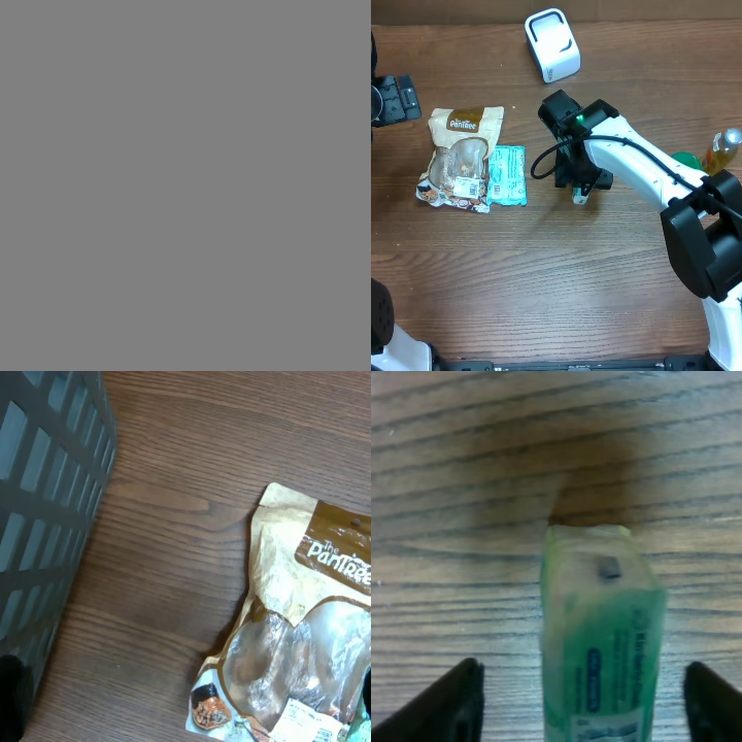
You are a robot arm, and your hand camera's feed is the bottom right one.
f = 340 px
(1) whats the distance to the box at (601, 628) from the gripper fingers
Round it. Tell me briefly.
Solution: My estimate: 4 cm.
